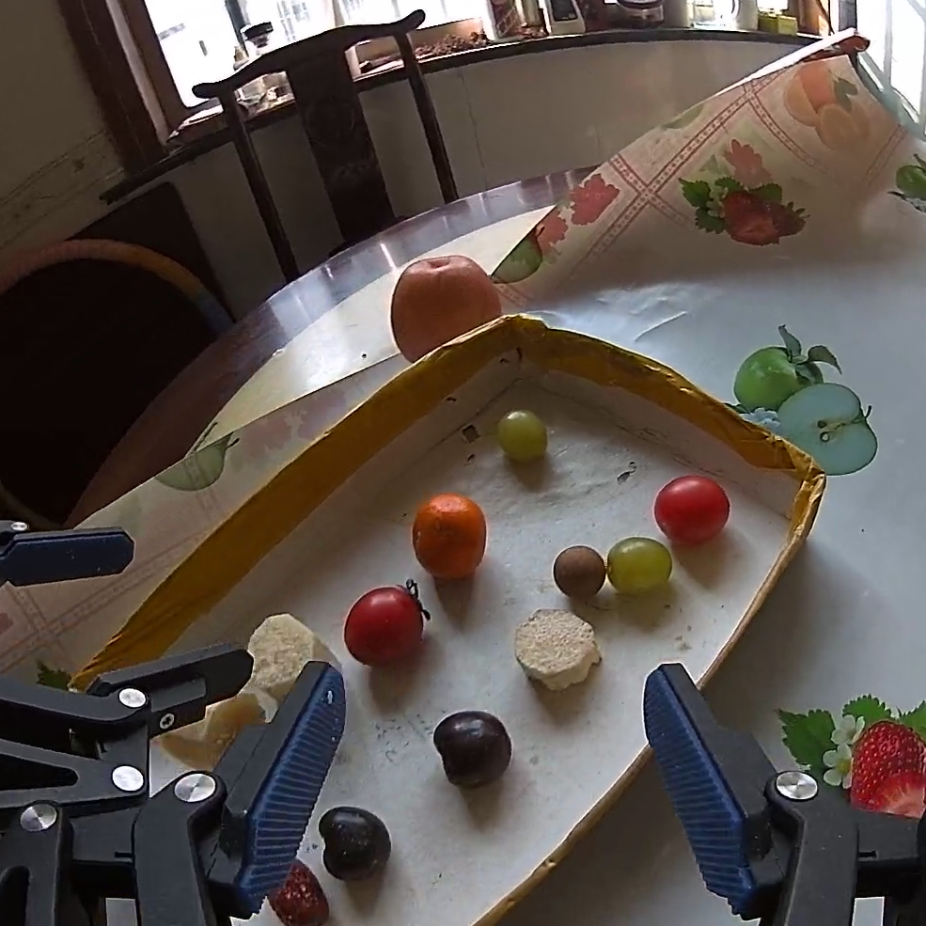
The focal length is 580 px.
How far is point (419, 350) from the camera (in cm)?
34.0
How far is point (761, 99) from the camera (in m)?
0.313
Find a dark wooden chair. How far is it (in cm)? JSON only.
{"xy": [325, 128], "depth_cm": 88.6}
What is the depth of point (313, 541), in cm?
27.7
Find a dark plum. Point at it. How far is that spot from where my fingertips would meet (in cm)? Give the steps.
Where the fingertips would meet: pixel (495, 682), depth ≈ 12.9 cm
Dark plum: pixel (470, 749), depth ≈ 18.7 cm
Ahead = object depth - fingertip depth = 18.7 - 12.9 = 5.8 cm
Right of the fingertips ≈ -0.8 cm
Down from the fingertips ≈ 4.1 cm
Distance = √(ahead² + right² + down²) = √(5.8² + (-0.8)² + 4.1²) = 7.1 cm
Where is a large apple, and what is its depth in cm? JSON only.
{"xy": [445, 306], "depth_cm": 32.2}
